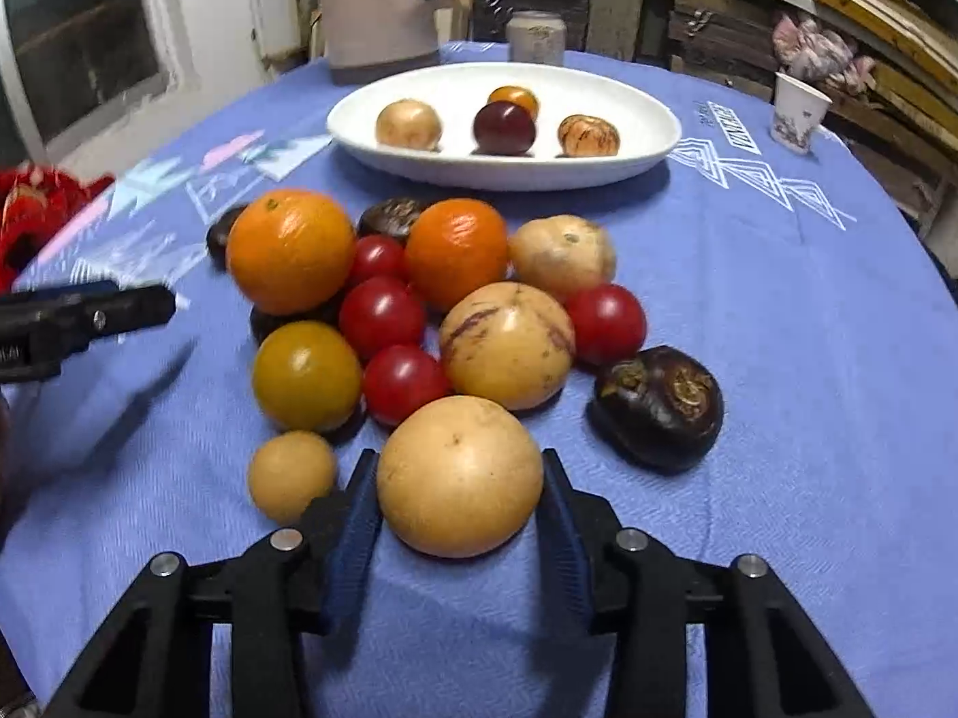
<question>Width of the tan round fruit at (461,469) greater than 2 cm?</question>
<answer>Yes.</answer>
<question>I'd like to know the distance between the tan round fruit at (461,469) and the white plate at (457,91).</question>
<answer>36.6 cm.</answer>
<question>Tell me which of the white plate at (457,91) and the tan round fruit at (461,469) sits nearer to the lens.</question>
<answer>The tan round fruit.</answer>
